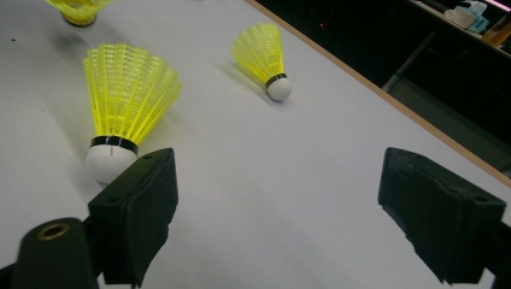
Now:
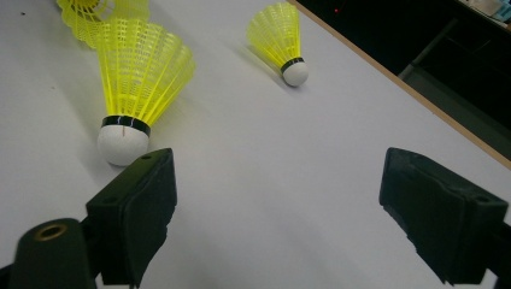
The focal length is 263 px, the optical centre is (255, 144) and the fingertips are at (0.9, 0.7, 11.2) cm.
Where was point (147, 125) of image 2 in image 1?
[135, 144]
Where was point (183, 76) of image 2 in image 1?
[169, 96]
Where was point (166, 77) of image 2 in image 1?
[153, 98]
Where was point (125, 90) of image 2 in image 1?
[114, 111]
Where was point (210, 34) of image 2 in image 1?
[196, 53]
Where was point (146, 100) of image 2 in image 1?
[133, 120]
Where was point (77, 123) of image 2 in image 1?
[66, 144]
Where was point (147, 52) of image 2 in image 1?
[134, 74]
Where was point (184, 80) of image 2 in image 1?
[171, 99]
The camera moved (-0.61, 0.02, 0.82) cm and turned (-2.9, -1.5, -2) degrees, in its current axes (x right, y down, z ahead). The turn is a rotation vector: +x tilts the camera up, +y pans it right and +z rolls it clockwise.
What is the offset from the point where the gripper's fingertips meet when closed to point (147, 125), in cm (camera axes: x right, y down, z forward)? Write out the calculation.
Same point in image 1: (135, 144)
Lens distortion: small
Without the rotation = (135, 144) rotated by (2.9, 1.5, 2) degrees = (143, 127)
Parallax in x = 143 - 147 = -4 px, too small to triangulate
Depth by eye ≈ 15.3 cm
Right of the camera = (x - centre x) * depth / focal length = (147 - 255) * 15.3 / 263 = -6.3 cm
Down from the camera = (y - centre y) * depth / focal length = (125 - 144) * 15.3 / 263 = -1.1 cm
From the fingertips = (right, down, depth) - fingertips = (-6.3, -1.1, 15.3) - (0.9, 0.7, 11.2) = (-7.2, -1.8, 4.1) cm
Would the fingertips close on that exact spot? no
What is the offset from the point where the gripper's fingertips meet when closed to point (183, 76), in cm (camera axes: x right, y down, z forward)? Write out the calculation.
Same point in image 1: (169, 96)
Lens distortion: small
Without the rotation = (169, 96) rotated by (2.9, 1.5, 2) degrees = (178, 80)
Parallax in x = 178 - 183 = -5 px, too small to triangulate
Depth by eye ≈ 17.3 cm
Right of the camera = (x - centre x) * depth / focal length = (183 - 255) * 17.3 / 263 = -4.7 cm
Down from the camera = (y - centre y) * depth / focal length = (76 - 144) * 17.3 / 263 = -4.5 cm
From the fingertips = (right, down, depth) - fingertips = (-4.7, -4.5, 17.3) - (0.9, 0.7, 11.2) = (-5.6, -5.2, 6.1) cm
Would the fingertips close on that exact spot? no
